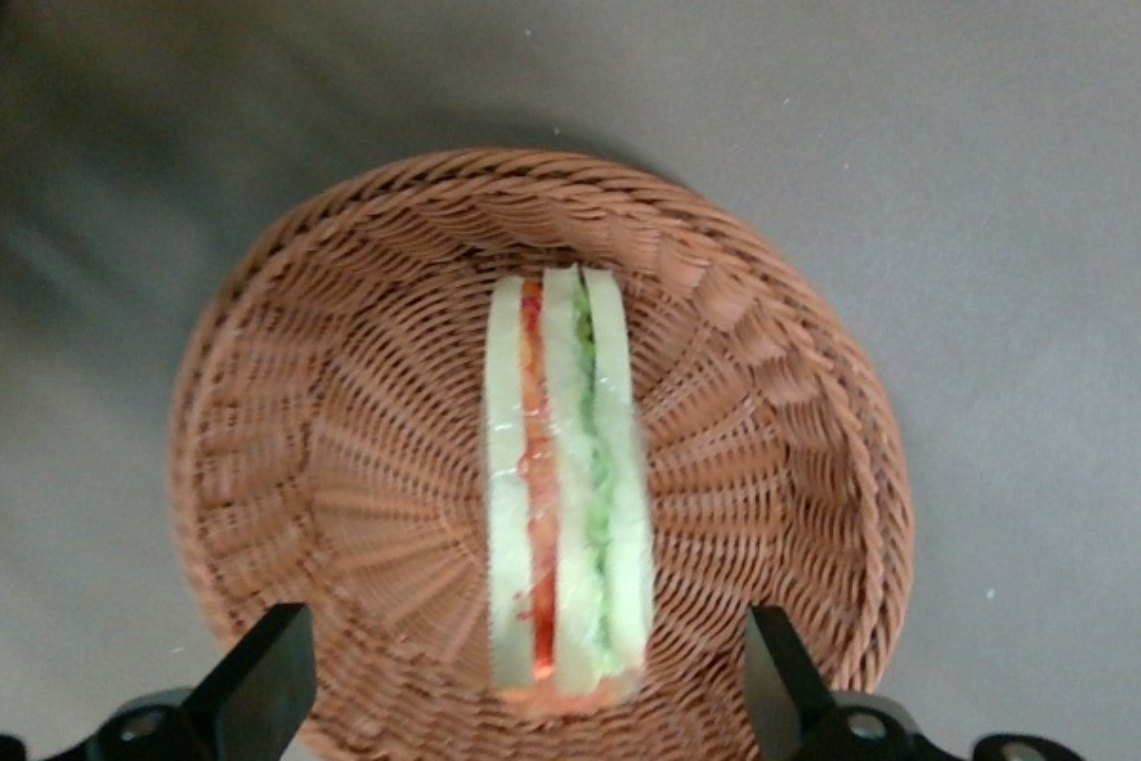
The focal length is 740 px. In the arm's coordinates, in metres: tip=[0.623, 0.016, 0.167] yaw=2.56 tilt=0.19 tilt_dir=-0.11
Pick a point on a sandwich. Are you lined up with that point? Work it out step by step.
Sandwich: pixel (562, 486)
Spot straight below the gripper: (583, 502)
Error right in the picture ≈ -0.007 m
Error up in the picture ≈ 0.003 m
Picture right, in the arm's axes = (cos(yaw), sin(yaw)) = (cos(2.56), sin(2.56)) = (-0.836, 0.549)
Picture up, in the arm's axes = (-sin(yaw), cos(yaw)) = (-0.549, -0.836)
Move = error right × picture right + error up × picture up = -0.007 × (-0.836, 0.549) + 0.003 × (-0.549, -0.836) = (0.004, -0.006) m
Goal = tip + move = (0.623, 0.016) + (0.004, -0.006) = (0.627, 0.010) m
Length of the move = √(0.004² + (-0.006)²) = 0.007 m
Lined up (within 0.02 m)? 0.007 < 0.02, so yes
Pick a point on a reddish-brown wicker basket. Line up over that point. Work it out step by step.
Reddish-brown wicker basket: pixel (264, 429)
Spot straight below the gripper: (583, 502)
Error right in the picture ≈ -0.153 m
Error up in the picture ≈ -0.008 m (measured parallel to the ground, though from here the point appears above the landing spot)
Picture right, in the arm's axes = (cos(yaw), sin(yaw)) = (cos(2.56), sin(2.56)) = (-0.836, 0.549)
Picture up, in the arm's axes = (-sin(yaw), cos(yaw)) = (-0.549, -0.836)
Move = error right × picture right + error up × picture up = -0.153 × (-0.836, 0.549) + (-0.008) × (-0.549, -0.836) = (0.132, -0.077) m
Goal = tip + move = (0.623, 0.016) + (0.132, -0.077) = (0.755, -0.061) m
Length of the move = √(0.132² + (-0.077)²) = 0.153 m
Lined up to begin with (within 0.02 m)? 0.153 ≥ 0.02, so no
